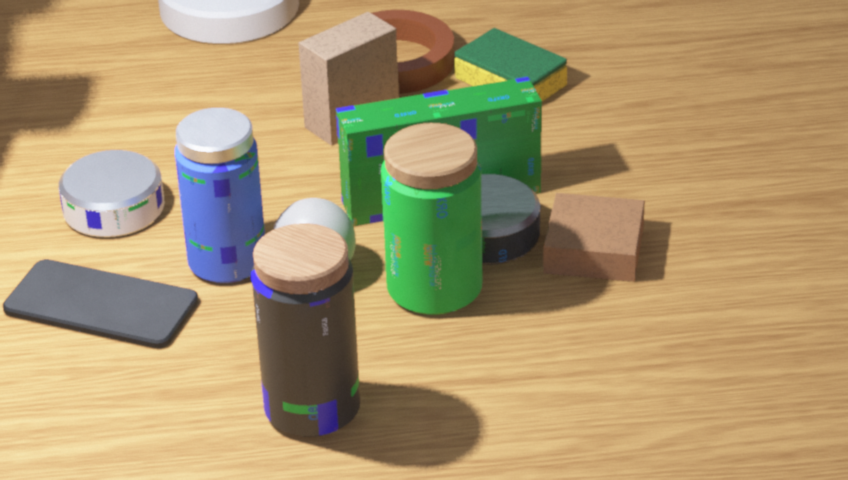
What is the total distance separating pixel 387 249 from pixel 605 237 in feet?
0.585

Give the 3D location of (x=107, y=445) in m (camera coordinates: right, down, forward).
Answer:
(-0.230, 0.150, 1.513)

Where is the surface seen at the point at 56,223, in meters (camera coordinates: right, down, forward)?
(-0.306, -0.014, 1.733)

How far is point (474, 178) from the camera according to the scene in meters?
1.566

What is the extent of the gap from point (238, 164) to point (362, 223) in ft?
0.523

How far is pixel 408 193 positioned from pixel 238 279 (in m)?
0.183

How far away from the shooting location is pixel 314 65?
70.04 inches

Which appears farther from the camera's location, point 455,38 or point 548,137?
point 455,38

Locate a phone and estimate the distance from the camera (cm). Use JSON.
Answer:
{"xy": [101, 303], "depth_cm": 163.2}

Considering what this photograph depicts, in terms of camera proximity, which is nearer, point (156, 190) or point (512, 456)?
point (512, 456)

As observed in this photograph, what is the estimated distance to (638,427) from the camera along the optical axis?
151.5 cm

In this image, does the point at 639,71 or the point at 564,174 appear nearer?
the point at 564,174

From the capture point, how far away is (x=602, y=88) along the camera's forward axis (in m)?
1.877

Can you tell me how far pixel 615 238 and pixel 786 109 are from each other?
0.919 feet

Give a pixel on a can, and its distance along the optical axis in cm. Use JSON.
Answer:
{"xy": [111, 193], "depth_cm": 170.5}

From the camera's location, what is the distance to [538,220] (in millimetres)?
1678

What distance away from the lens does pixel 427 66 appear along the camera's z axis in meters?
1.870

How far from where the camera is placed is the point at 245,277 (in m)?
1.658

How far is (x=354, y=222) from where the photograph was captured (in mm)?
1716
